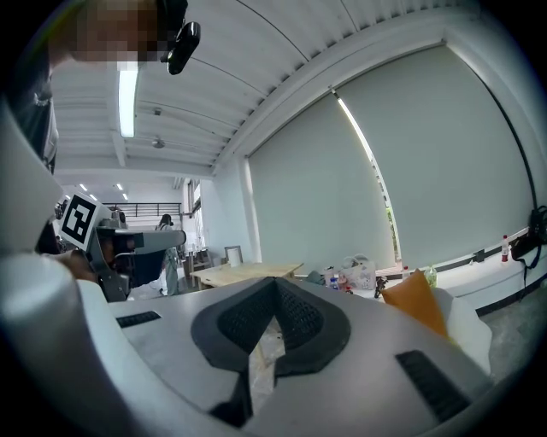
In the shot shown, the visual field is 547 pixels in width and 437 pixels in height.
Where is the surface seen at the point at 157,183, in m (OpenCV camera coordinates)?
(-7.507, -2.029, 6.438)

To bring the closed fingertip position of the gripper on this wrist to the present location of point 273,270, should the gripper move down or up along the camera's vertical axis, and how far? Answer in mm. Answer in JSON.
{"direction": "down", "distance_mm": 501}

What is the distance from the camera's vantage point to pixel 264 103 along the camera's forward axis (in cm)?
154.6

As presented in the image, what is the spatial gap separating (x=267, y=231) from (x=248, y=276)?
35.85 inches

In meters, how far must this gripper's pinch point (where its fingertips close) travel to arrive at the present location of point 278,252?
1.840

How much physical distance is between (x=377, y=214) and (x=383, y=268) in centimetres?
52.9

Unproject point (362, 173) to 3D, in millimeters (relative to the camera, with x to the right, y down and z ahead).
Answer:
(838, -399, 1087)

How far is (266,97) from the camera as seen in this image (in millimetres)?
1506

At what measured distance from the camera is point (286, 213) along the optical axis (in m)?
1.749

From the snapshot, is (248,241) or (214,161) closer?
(248,241)

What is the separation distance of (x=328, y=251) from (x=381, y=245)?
551 mm

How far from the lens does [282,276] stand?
1.008 m

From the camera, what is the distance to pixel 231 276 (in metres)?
1.225

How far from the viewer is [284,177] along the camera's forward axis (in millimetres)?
1753

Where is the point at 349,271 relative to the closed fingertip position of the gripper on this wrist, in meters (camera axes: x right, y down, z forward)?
(0.683, 0.474, 0.945)

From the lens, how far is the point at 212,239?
3315 millimetres

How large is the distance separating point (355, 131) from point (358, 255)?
50.07 inches

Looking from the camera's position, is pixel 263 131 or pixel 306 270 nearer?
pixel 306 270

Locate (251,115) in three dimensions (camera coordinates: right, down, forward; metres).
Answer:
(-0.385, -1.580, 1.750)

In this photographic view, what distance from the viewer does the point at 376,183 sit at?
1012 mm

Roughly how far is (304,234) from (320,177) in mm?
695

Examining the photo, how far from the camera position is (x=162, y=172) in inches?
86.77

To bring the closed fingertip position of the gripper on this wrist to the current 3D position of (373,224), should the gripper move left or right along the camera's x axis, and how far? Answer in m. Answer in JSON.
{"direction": "right", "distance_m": 0.926}

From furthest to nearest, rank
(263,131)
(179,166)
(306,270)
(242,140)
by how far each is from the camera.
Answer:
(179,166)
(242,140)
(263,131)
(306,270)

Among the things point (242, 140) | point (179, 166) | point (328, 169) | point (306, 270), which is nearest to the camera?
point (328, 169)

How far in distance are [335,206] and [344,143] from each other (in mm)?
675
